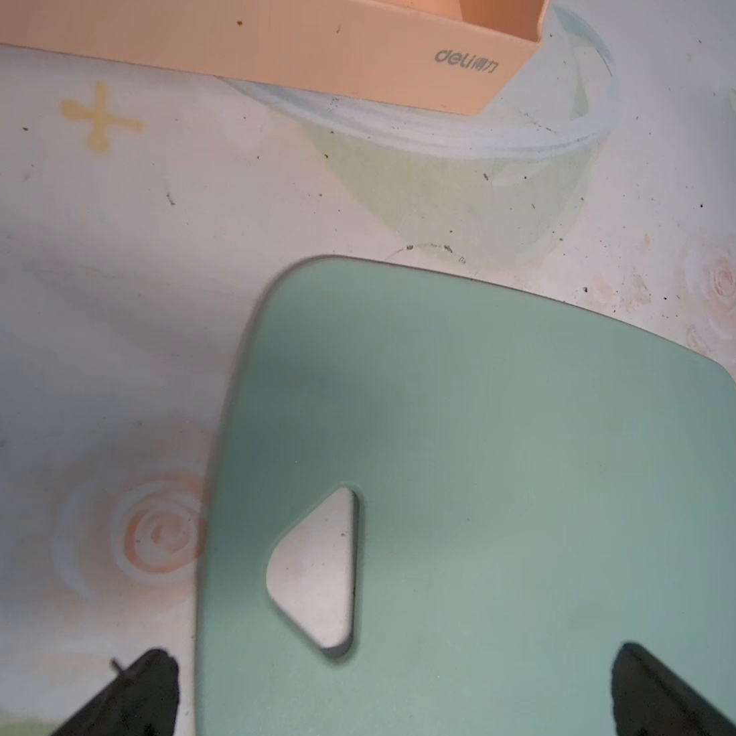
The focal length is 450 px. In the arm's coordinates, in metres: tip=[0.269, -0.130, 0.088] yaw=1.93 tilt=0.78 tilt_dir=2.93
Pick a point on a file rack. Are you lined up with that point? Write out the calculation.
File rack: at (252, 30)
Going straight down, the gripper lands at: (296, 571)
Error right in the picture ≈ -0.029 m
Error up in the picture ≈ 0.168 m
Picture right, in the arm's axes = (cos(yaw), sin(yaw)) = (cos(1.93), sin(1.93)) = (-0.352, 0.936)
Picture up, in the arm's axes = (-sin(yaw), cos(yaw)) = (-0.936, -0.352)
Move = error right × picture right + error up × picture up = -0.029 × (-0.352, 0.936) + 0.168 × (-0.936, -0.352) = (-0.147, -0.086) m
New position = tip + move = (0.269, -0.130) + (-0.147, -0.086) = (0.122, -0.216) m
Distance to move = √((-0.147)² + (-0.086)²) = 0.170 m
Lined up (within 0.02 m)? 0.170 ≥ 0.02, so no
